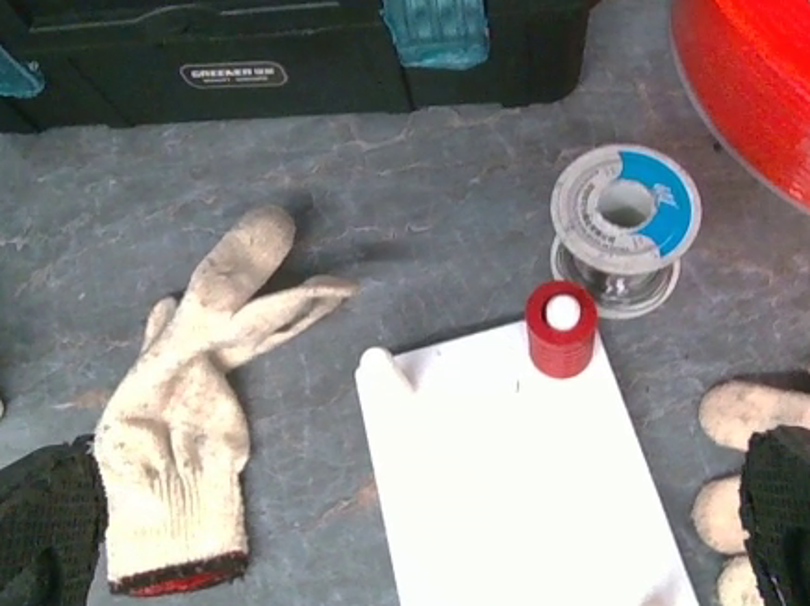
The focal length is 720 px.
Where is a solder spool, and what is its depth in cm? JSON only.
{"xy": [625, 210], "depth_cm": 32.2}
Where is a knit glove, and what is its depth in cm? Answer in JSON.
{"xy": [171, 434], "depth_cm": 34.7}
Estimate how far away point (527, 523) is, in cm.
31.2
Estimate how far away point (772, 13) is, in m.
0.303
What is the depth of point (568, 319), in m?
0.292
